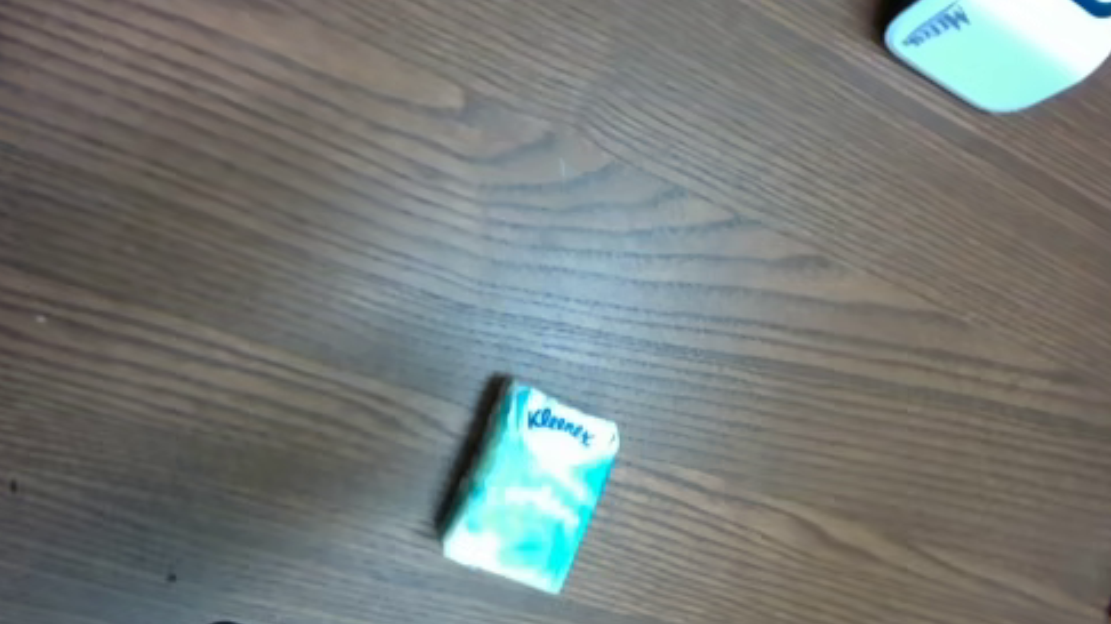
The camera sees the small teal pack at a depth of 29.7 centimetres.
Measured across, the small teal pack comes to 5.2 centimetres.
